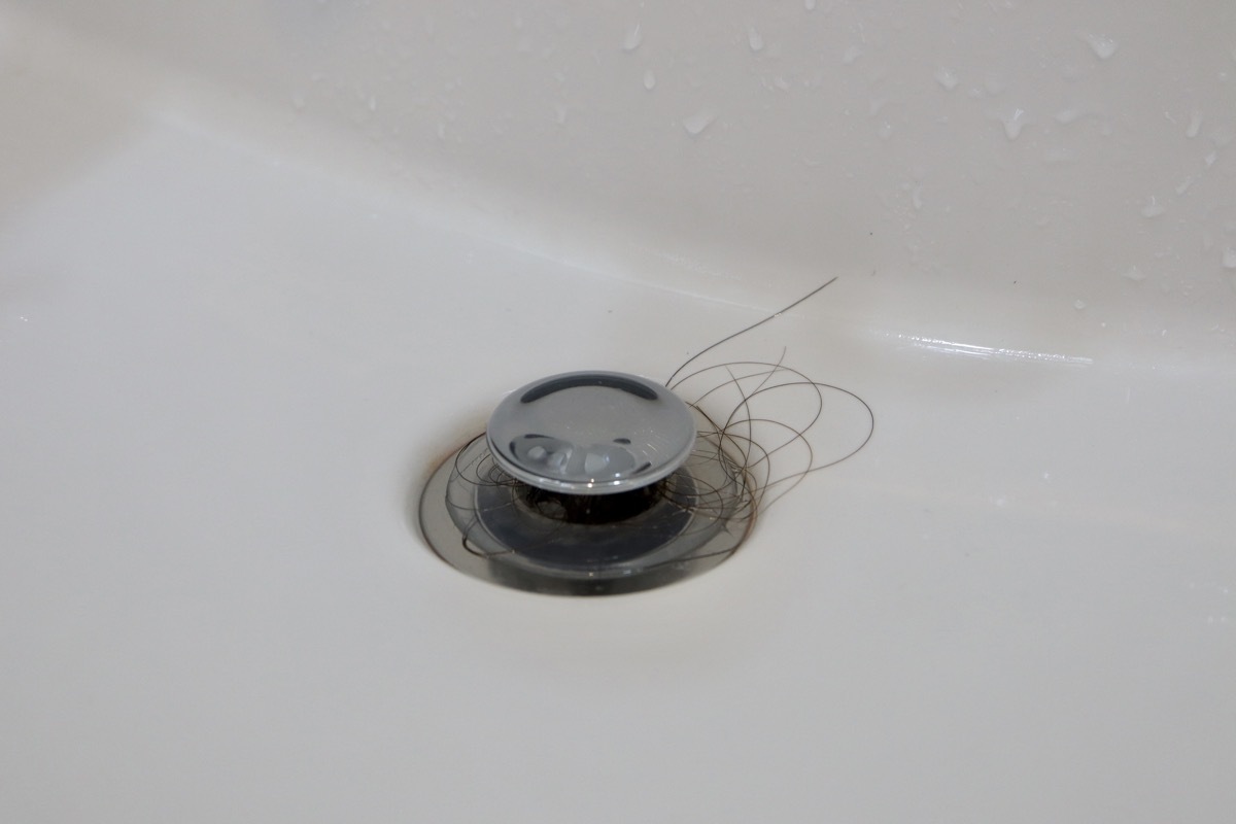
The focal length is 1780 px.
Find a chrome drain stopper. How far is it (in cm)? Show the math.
Pixel: (588, 490)
Endpoints: (420, 501), (747, 481)
Size in the image = √((747 - 420)² + (501 - 481)²) = 328 px
True size ≈ 6.2 cm
Depth = focal length × true size / size in the image = 1780 × 6.2 / 328 = 33.6 cm
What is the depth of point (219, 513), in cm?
33.0
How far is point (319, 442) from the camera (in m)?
0.349
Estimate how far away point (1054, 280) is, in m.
0.351
